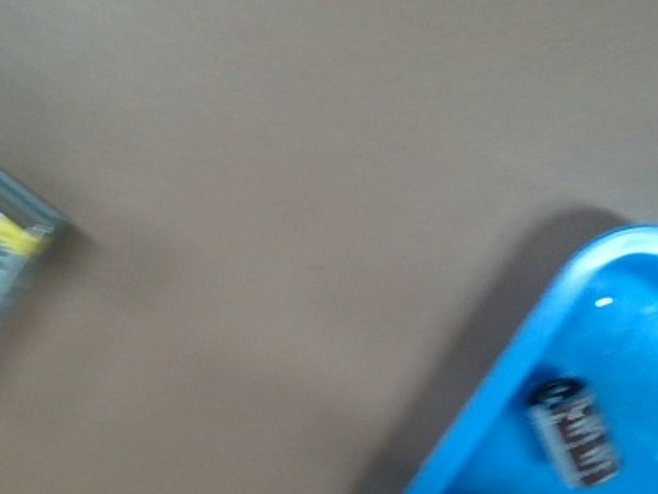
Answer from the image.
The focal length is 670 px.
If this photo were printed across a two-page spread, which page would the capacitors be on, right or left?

Right

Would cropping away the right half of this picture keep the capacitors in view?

No

